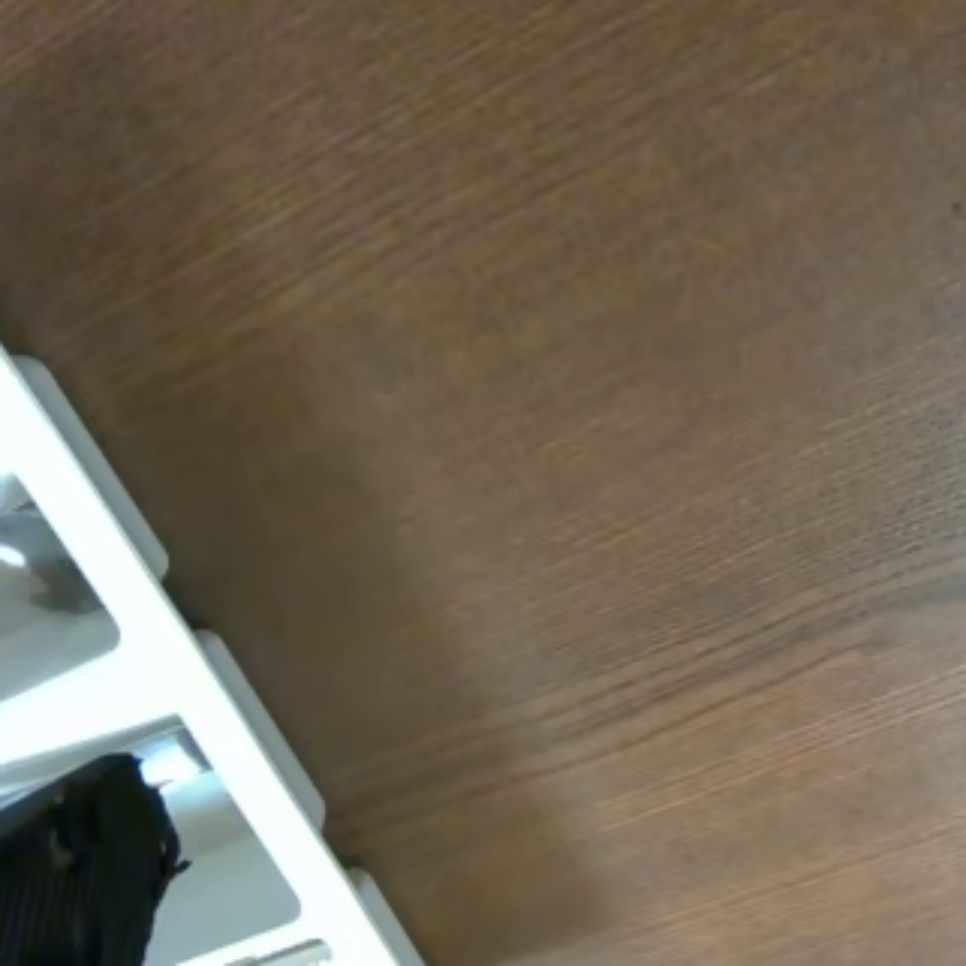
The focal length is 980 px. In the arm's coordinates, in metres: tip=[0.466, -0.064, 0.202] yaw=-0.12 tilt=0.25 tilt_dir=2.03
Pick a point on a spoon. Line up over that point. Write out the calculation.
Spoon: at (1, 558)
Where the gripper would land: (722, 415)
Error right in the image ≈ -0.253 m
Error up in the image ≈ -0.060 m
Image right, in the arm's axes = (cos(yaw), sin(yaw)) = (cos(-0.12), sin(-0.12)) = (0.993, -0.120)
Image up, in the arm's axes = (-sin(yaw), cos(yaw)) = (0.120, 0.993)
Move = error right × image right + error up × image up = -0.253 × (0.993, -0.120) + (-0.060) × (0.120, 0.993) = (-0.258, -0.029) m
New position = tip + move = (0.466, -0.064) + (-0.258, -0.029) = (0.208, -0.093) m
Distance to move = √((-0.258)² + (-0.029)²) = 0.260 m
Lined up already (within 0.02 m)? 0.260 ≥ 0.02, so no
